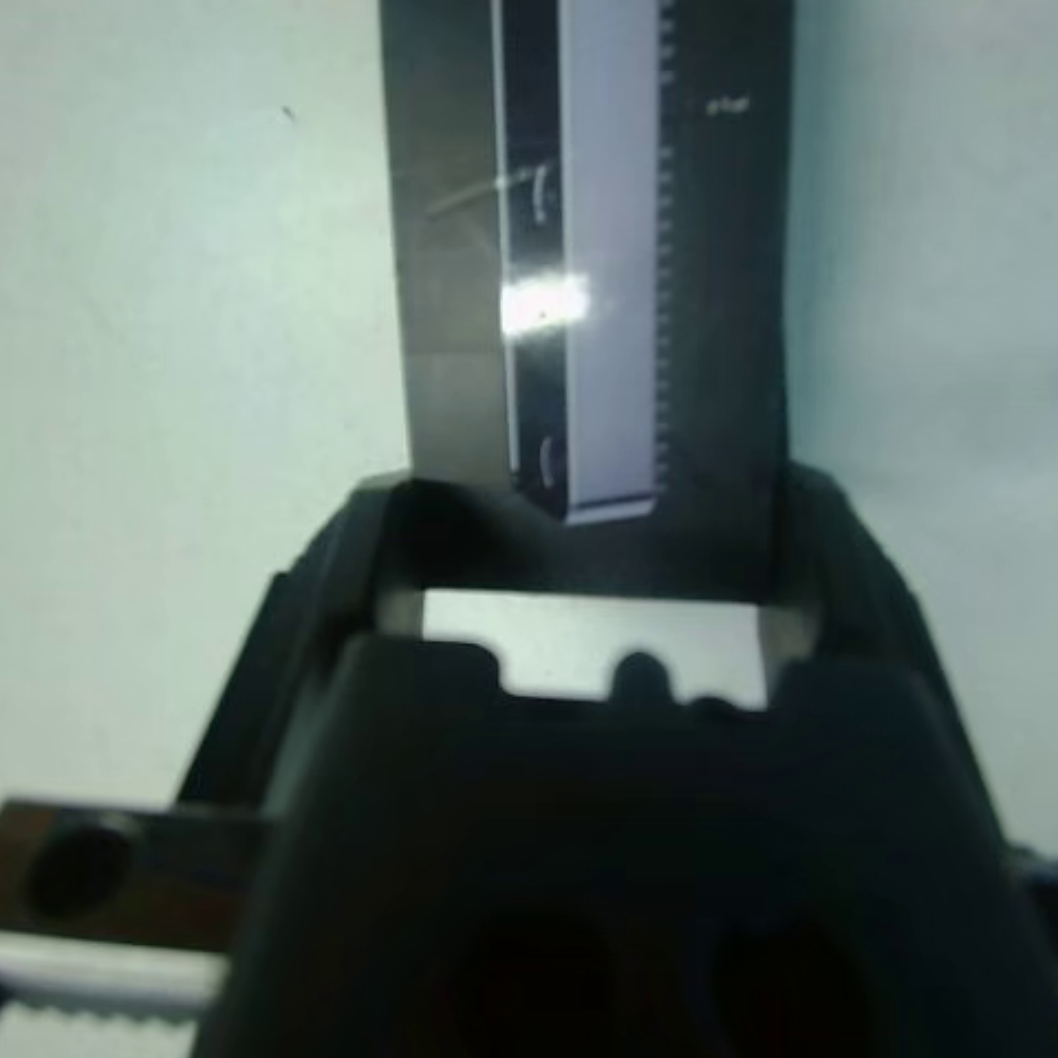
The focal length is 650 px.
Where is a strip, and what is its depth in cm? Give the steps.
Pixel: (594, 243)
Edge pixels: (565, 261), (657, 261)
Span in the image = 657 - 565 = 92 px
Physical span: about 1.4 cm
Distance = focal length * physical span / span in the image = 650 * 1.4 / 92 = 9.9 cm
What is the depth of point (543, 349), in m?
0.100
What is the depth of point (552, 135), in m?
0.094
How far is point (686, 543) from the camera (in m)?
0.103
